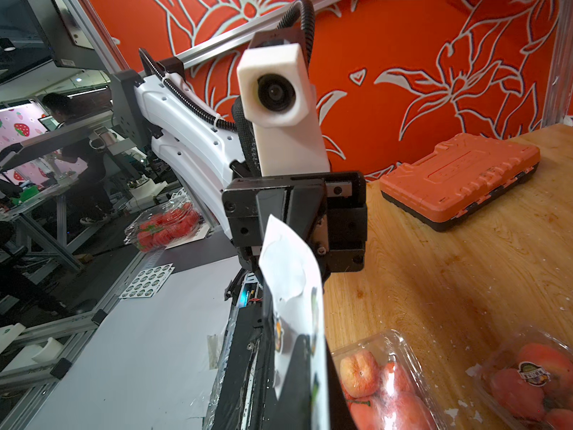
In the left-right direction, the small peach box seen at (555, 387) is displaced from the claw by 23.1 centimetres to the right.
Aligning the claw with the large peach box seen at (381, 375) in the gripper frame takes 7.3 centimetres to the right and 17.6 centimetres down.
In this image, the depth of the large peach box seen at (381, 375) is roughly 25.8 centimetres.
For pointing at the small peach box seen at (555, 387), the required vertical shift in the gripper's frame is down.
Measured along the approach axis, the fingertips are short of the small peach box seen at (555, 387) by 7.3 centimetres.
